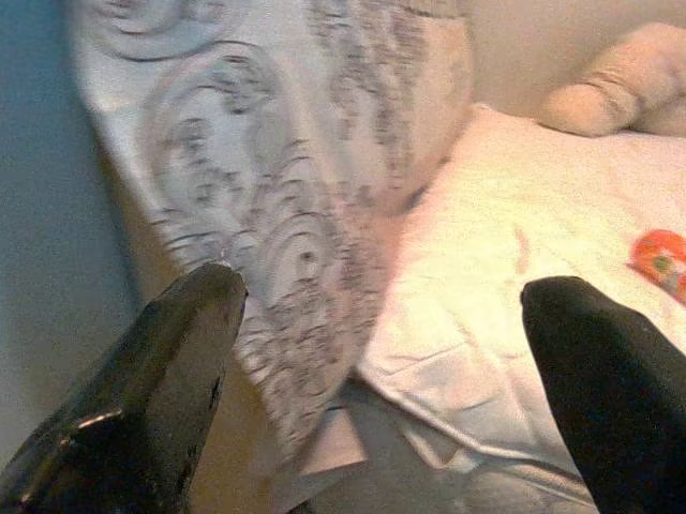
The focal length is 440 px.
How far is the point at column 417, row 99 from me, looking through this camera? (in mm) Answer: ~601 millimeters.
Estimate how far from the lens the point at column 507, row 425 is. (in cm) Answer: ~40.0 centimeters.
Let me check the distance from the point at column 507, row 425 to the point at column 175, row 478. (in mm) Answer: ~393 millimeters.
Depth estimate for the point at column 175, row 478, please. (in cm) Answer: ~6.9 centimeters.
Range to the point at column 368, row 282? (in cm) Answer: ~40.6 centimeters.
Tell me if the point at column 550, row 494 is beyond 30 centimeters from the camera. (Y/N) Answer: Y.
